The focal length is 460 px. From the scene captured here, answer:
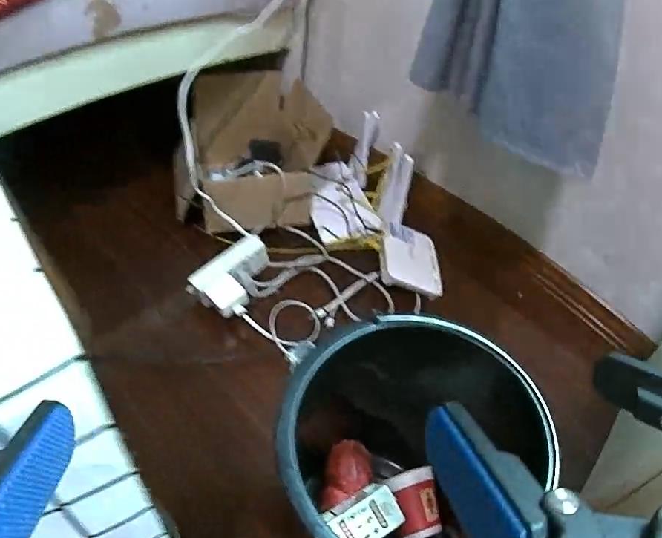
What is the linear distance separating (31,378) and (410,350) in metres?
0.361

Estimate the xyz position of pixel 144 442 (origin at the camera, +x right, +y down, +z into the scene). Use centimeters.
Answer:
(-23.3, 22.5, 51.7)

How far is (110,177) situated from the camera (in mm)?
913

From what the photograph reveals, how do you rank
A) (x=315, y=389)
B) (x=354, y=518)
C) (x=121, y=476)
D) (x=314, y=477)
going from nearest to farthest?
(x=121, y=476)
(x=315, y=389)
(x=354, y=518)
(x=314, y=477)

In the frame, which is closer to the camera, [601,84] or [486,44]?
[601,84]

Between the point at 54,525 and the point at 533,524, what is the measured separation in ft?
0.640

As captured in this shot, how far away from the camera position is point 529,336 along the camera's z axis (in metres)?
0.756

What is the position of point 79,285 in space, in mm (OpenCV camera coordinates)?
(-422, 27, 684)

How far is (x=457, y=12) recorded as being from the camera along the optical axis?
543mm

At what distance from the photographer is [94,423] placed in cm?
14.2

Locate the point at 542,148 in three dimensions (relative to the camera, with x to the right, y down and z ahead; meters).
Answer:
(0.279, -0.153, 0.528)

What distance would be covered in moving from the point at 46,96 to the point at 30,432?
675 millimetres

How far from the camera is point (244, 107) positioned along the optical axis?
93.0 centimetres

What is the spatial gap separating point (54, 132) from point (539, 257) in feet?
4.012

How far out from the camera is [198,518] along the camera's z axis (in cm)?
46.2

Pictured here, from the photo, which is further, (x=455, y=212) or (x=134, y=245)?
(x=455, y=212)

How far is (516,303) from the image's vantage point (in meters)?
0.809

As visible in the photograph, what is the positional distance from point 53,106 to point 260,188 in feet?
1.253

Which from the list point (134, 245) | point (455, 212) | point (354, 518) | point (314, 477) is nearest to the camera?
point (354, 518)

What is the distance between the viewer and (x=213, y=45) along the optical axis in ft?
2.506

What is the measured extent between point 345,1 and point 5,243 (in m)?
0.895

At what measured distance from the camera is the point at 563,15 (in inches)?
17.08

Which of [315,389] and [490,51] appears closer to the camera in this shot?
[315,389]
